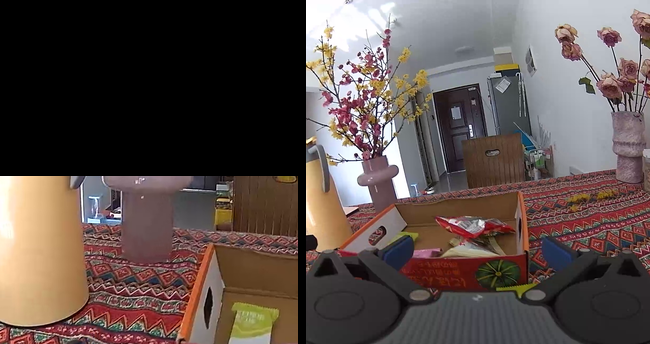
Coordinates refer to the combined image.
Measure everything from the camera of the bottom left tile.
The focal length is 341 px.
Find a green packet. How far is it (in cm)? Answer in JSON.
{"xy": [251, 327], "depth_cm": 36.3}
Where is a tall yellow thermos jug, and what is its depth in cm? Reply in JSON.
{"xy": [29, 193], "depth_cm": 31.5}
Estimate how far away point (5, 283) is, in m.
0.341
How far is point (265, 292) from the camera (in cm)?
46.7
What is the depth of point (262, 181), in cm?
122.1
